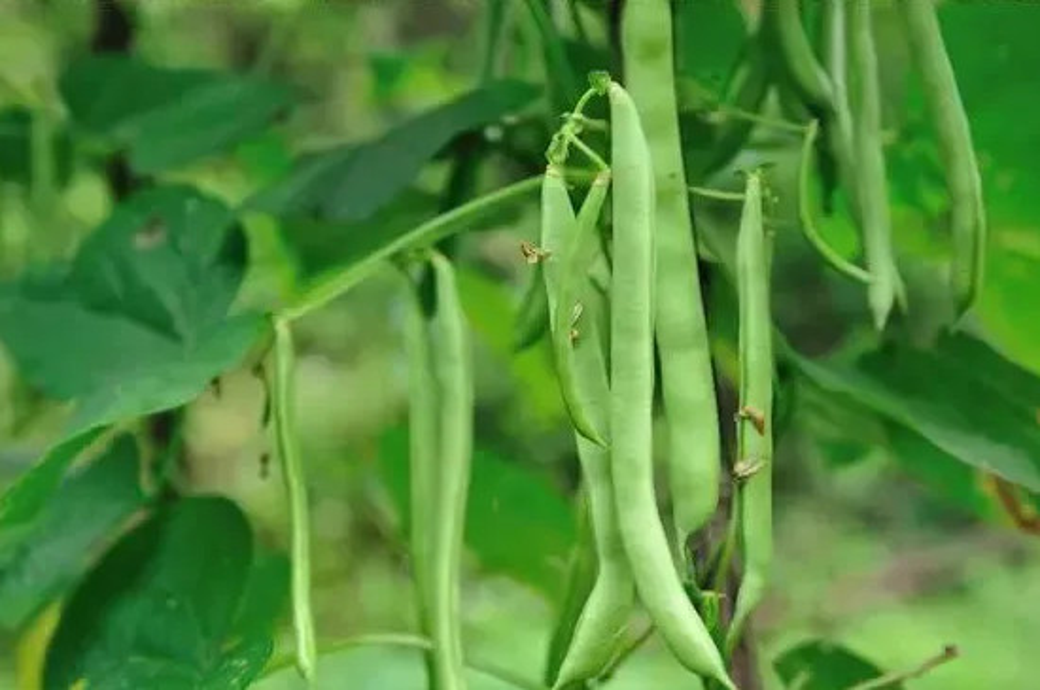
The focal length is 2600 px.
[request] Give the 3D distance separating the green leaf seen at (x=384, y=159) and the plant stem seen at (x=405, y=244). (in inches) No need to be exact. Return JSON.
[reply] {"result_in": 3}
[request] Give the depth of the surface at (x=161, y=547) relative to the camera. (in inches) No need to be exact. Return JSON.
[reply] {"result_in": 29}
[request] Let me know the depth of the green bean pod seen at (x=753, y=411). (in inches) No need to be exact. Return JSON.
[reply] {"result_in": 25}
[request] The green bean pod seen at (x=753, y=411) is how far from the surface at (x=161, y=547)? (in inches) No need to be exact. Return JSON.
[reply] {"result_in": 8}
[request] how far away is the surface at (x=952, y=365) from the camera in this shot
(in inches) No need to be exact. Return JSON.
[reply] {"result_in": 28}
